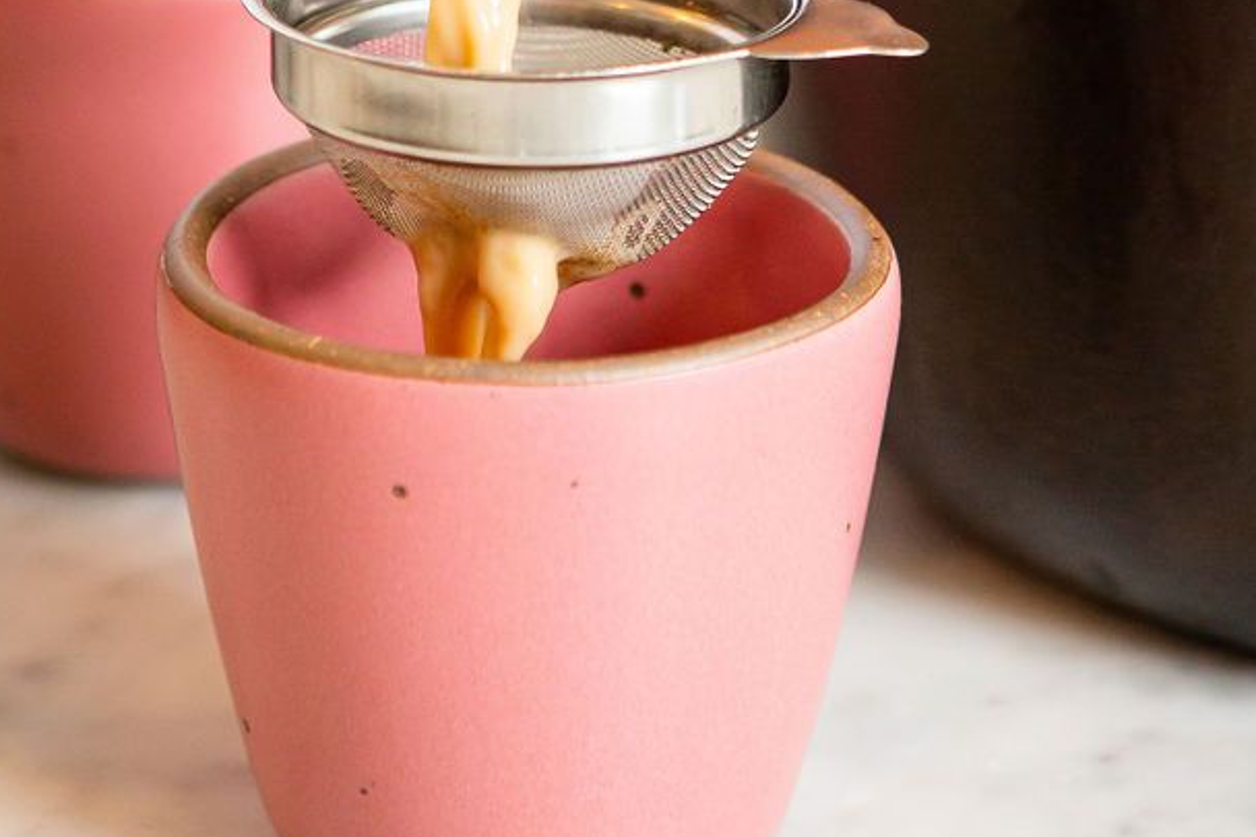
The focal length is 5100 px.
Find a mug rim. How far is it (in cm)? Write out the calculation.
Position in the image: (511, 375)
Edge pixels: (162, 280), (878, 292)
Span in the image = sqrt((878 - 162)**2 + (292 - 280)**2) = 716 px
Real span ~ 8.6 cm
Depth = focal length * real span / span in the image = 5100 * 8.6 / 716 = 61.3 cm
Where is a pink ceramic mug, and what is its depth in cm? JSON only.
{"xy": [529, 552], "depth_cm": 58.7}
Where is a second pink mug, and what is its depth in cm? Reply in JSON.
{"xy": [85, 108], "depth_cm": 71.0}
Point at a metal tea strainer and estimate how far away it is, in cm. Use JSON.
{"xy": [573, 85], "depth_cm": 59.7}
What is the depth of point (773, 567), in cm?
60.0
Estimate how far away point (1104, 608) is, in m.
0.69
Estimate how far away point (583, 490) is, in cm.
58.4
